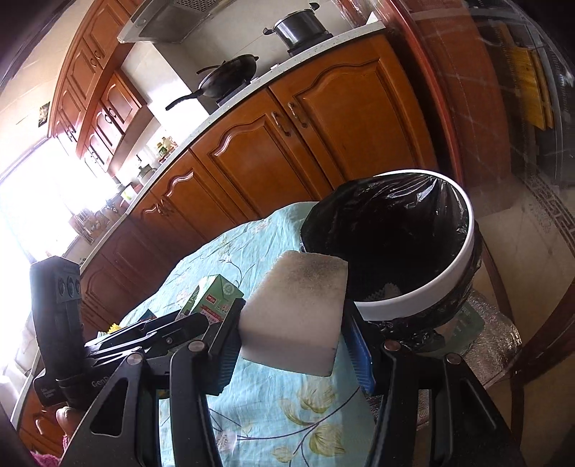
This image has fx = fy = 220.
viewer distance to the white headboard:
Not in frame.
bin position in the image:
(x=431, y=298)
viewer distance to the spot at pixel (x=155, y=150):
1.471 m.
